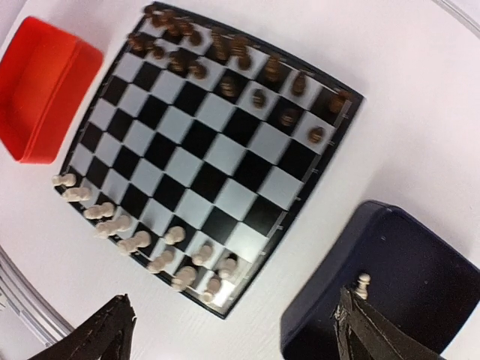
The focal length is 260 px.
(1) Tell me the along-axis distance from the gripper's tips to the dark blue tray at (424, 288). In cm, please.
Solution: about 8.8cm
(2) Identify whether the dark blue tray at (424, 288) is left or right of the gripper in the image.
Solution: right
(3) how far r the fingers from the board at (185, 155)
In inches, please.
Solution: about 7.5in
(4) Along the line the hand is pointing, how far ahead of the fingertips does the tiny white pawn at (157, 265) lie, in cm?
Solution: about 11.3cm
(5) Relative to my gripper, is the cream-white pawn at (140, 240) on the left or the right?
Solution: left
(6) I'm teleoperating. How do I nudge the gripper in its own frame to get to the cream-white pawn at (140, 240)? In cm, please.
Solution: left: 9.7cm, down: 8.2cm, forward: 14.1cm
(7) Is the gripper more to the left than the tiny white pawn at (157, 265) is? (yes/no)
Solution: no
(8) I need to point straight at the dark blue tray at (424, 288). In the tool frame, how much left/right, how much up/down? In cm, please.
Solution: right: 23.0cm, down: 13.3cm
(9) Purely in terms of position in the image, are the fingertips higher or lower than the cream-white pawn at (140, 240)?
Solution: lower
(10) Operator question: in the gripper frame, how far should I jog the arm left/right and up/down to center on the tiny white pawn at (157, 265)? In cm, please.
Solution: left: 7.3cm, down: 9.0cm
